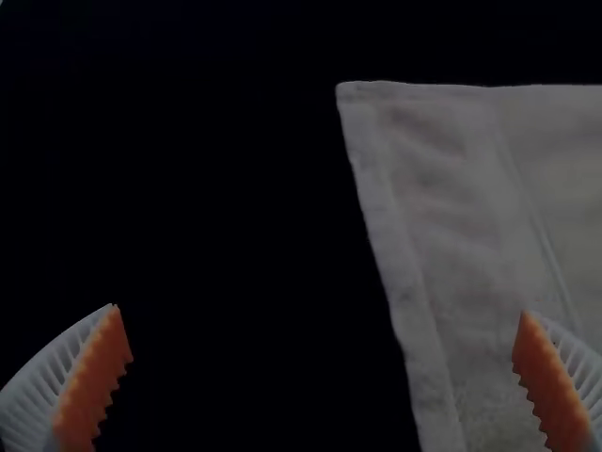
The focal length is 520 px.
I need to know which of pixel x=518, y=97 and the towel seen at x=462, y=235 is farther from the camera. Pixel x=518, y=97 is farther.
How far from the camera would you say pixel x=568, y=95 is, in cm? I'd say 28.8 cm.
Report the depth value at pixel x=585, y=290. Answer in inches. The depth is 8.7 in.
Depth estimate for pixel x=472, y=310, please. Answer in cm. About 21.5 cm from the camera.
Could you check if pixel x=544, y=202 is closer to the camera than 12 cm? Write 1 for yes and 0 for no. 0
